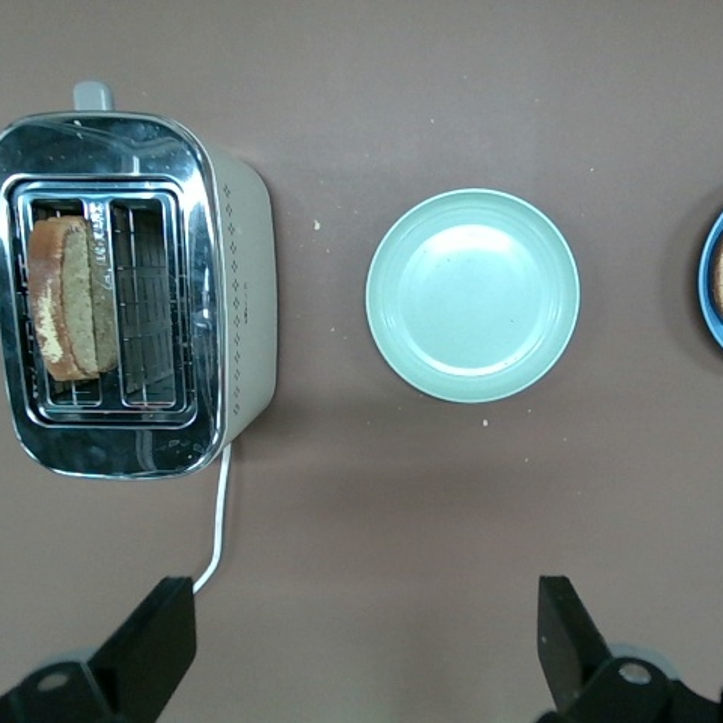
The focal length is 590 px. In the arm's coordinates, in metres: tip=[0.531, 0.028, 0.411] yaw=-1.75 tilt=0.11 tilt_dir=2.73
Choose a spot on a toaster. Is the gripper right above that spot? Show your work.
Toaster: pixel (175, 210)
Going straight down, the gripper lands at: (405, 348)
Error right in the image ≈ -0.143 m
Error up in the image ≈ 0.122 m
Image right, in the arm's axes = (cos(yaw), sin(yaw)) = (cos(-1.75), sin(-1.75)) = (-0.178, -0.984)
Image up, in the arm's axes = (-sin(yaw), cos(yaw)) = (0.984, -0.178)
Move = error right * image right + error up * image up = -0.143 * (-0.178, -0.984) + 0.122 * (0.984, -0.178) = (0.146, 0.119) m
Target = tip + move = (0.531, 0.028) + (0.146, 0.119) = (0.677, 0.147) m
Distance to move = sqrt(0.146^2 + 0.119^2) = 0.188 m
Lined up (within 0.02 m)? 0.188 >= 0.02, so no
